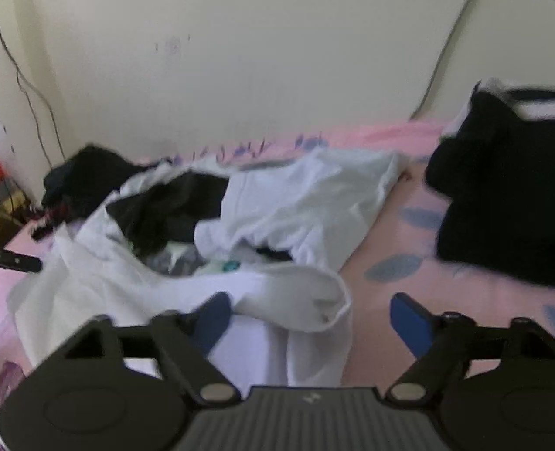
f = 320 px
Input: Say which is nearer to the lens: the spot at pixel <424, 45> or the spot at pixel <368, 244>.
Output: The spot at pixel <368, 244>.
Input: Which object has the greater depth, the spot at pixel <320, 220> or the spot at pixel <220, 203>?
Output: The spot at pixel <220, 203>.
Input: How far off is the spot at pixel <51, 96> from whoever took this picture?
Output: 26.8 inches.
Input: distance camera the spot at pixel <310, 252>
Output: 8.5 inches.
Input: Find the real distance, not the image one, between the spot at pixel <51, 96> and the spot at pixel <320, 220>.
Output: 34.2 inches.
